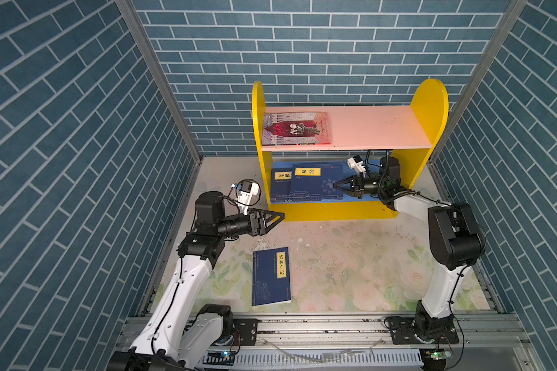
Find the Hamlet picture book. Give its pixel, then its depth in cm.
(287, 128), 73.8 cm
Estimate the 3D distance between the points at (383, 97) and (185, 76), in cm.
80.3
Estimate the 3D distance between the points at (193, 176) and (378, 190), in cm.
91.4
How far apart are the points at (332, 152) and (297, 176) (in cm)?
45.9
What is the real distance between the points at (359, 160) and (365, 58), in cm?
37.9
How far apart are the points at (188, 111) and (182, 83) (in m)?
0.13
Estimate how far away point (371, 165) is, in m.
0.92
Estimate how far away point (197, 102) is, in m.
1.05
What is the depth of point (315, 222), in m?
1.02
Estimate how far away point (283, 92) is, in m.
1.02
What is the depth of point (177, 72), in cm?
95.6
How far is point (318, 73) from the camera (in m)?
0.95
